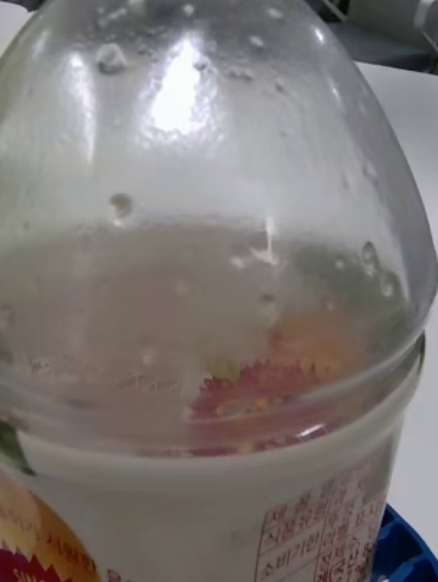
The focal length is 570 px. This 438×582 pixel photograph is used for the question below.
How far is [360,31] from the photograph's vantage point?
2448mm

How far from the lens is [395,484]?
0.236 metres

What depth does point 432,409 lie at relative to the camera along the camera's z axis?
27.4 cm

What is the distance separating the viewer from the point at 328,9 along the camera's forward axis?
2.539 meters

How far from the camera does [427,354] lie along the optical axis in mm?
305

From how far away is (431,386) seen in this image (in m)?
0.286

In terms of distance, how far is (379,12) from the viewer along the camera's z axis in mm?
2371

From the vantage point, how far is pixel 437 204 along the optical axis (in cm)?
44.6

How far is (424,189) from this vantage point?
1.524ft
